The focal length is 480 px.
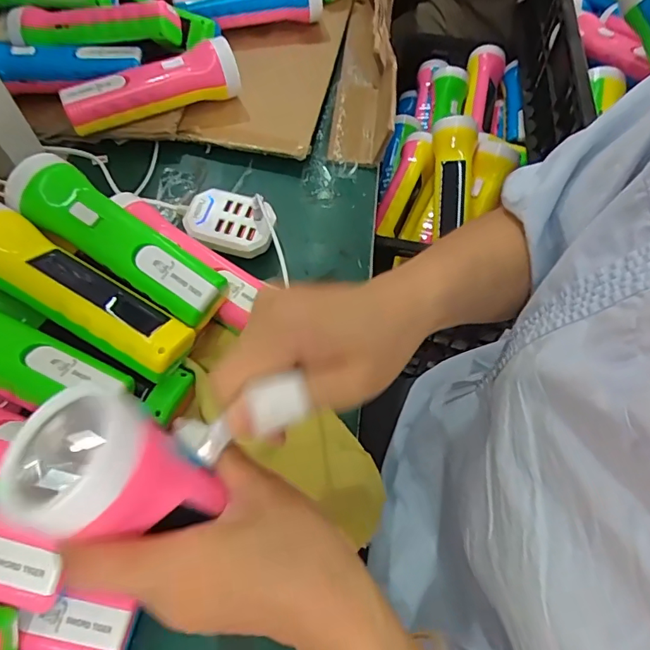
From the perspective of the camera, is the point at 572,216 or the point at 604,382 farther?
the point at 572,216

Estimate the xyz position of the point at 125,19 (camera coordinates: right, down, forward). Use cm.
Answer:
(-19.1, -29.2, 46.3)

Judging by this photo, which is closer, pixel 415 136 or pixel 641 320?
pixel 641 320

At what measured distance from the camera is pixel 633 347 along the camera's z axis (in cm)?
19.4

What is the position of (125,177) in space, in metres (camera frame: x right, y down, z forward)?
(-0.194, -0.143, 0.470)

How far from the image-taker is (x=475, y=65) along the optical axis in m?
0.693

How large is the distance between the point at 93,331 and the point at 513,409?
0.842 ft

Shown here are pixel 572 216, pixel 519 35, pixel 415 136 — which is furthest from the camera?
pixel 519 35

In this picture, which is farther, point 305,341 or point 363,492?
point 363,492

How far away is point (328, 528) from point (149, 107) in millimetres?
409

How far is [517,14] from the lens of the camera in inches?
28.64

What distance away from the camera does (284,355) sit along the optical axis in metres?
0.201

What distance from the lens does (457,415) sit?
1.234 feet

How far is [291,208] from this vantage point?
0.451 meters

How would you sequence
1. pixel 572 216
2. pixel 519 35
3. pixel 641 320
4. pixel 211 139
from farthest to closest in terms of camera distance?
pixel 519 35 > pixel 211 139 > pixel 572 216 > pixel 641 320

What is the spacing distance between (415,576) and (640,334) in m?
0.295

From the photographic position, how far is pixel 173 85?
452mm

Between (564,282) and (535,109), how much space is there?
446 millimetres

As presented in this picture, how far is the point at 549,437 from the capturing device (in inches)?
9.08

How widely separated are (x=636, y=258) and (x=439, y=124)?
38.8cm

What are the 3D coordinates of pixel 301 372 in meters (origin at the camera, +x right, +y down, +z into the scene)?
(-0.010, 0.020, 0.203)

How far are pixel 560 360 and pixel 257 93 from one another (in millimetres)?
454

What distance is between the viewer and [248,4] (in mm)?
526
